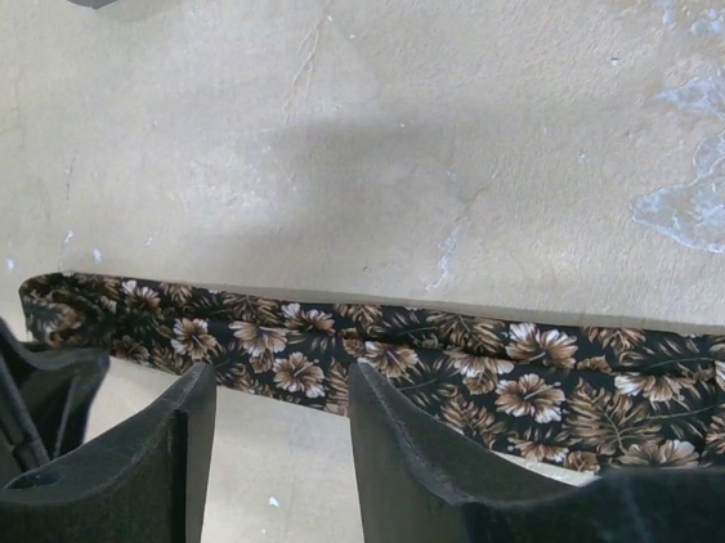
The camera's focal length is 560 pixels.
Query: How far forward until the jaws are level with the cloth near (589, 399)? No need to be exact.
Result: 1 in along the approach axis.
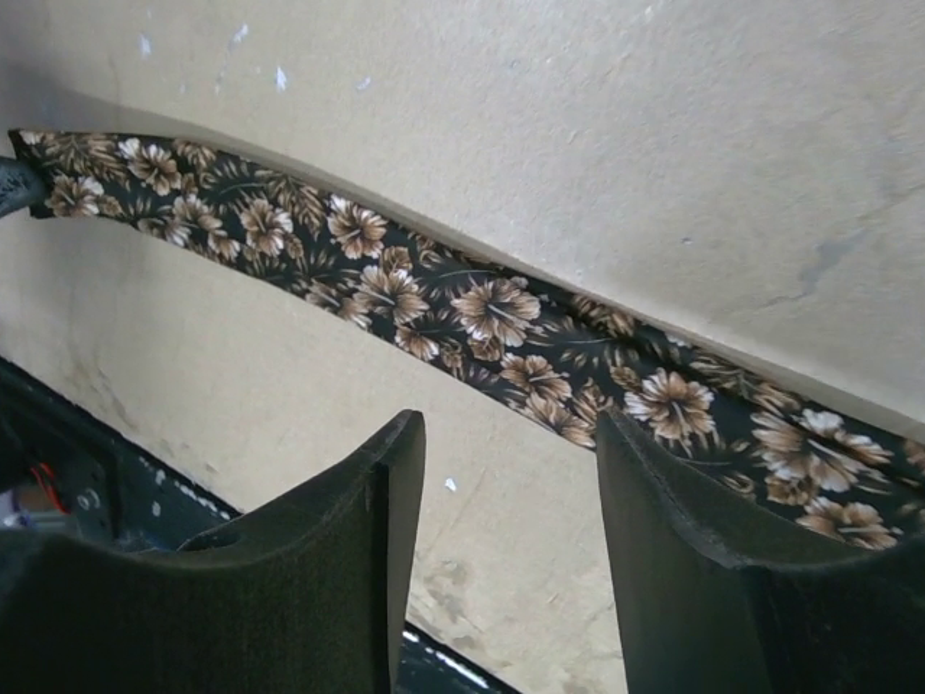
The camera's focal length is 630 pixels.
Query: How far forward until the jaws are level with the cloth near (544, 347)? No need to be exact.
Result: 2 in along the approach axis.
